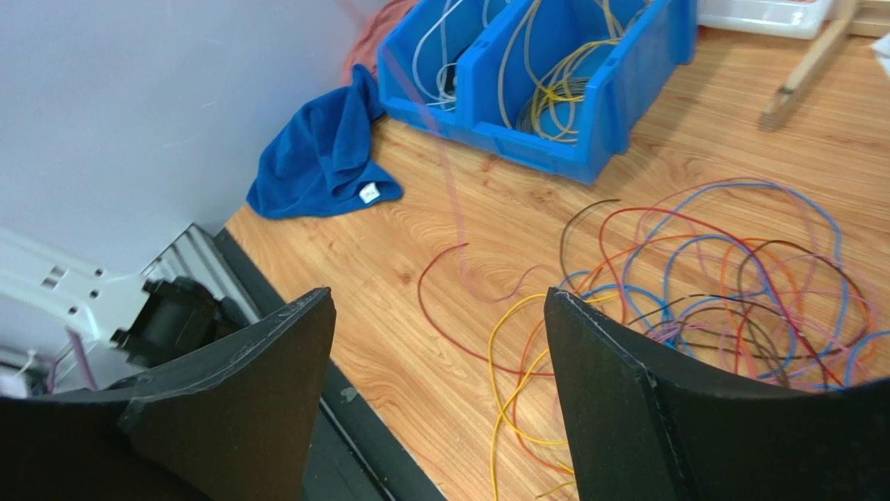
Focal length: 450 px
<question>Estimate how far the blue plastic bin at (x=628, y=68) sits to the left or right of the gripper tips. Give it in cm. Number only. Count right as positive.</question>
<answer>+17.0</answer>
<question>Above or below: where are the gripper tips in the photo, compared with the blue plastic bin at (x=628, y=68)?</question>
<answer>below</answer>
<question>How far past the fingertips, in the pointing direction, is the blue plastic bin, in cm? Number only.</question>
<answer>29.7</answer>
